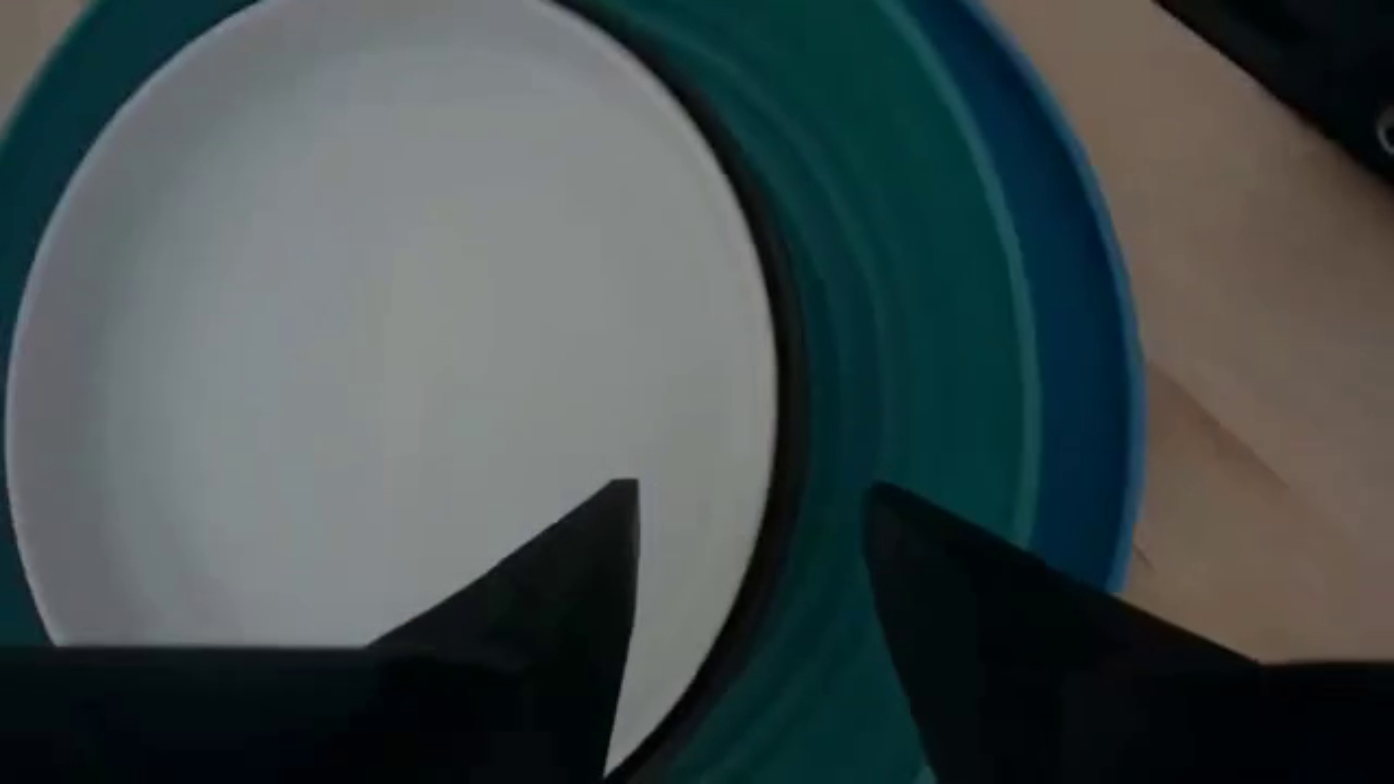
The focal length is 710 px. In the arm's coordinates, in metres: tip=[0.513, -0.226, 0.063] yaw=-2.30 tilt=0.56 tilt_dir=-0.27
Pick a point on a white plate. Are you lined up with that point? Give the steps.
White plate: pixel (395, 314)
Spot straight below the gripper: (817, 515)
Gap right in the picture ~ -0.117 m
Gap up in the picture ~ 0.055 m
Picture right, in the arm's axes = (cos(yaw), sin(yaw)) = (cos(-2.30), sin(-2.30)) = (-0.666, -0.746)
Picture up, in the arm's axes = (-sin(yaw), cos(yaw)) = (0.746, -0.666)
Move = gap right * picture right + gap up * picture up = -0.117 * (-0.666, -0.746) + 0.055 * (0.746, -0.666) = (0.119, 0.051) m
New position = tip + move = (0.513, -0.226) + (0.119, 0.051) = (0.632, -0.175) m
Distance to move = sqrt(0.119**2 + 0.051**2) = 0.129 m
Lined up (within 0.02 m)? 0.129 >= 0.02, so no
